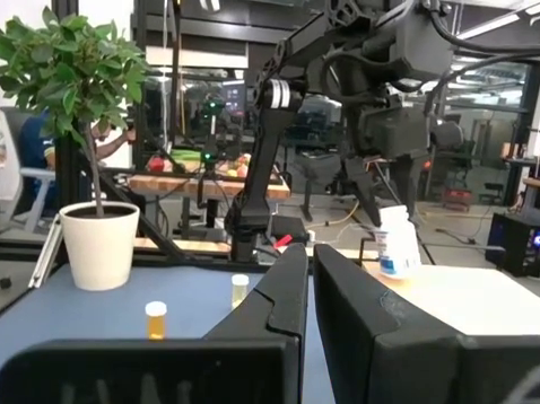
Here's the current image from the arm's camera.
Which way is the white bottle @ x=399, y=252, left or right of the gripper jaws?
Right.
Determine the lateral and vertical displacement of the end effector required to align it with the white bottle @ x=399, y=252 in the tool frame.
12.3 centimeters to the right, then 15.1 centimeters down.
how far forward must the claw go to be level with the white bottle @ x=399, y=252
28.4 centimeters.
